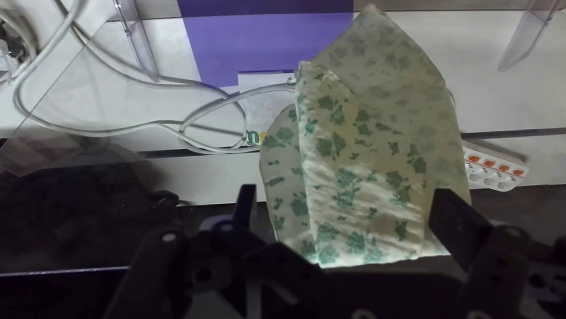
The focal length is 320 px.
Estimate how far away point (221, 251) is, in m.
0.108
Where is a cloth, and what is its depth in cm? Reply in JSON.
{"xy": [363, 146], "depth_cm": 24.2}
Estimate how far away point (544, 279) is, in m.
0.113
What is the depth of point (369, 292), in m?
0.086
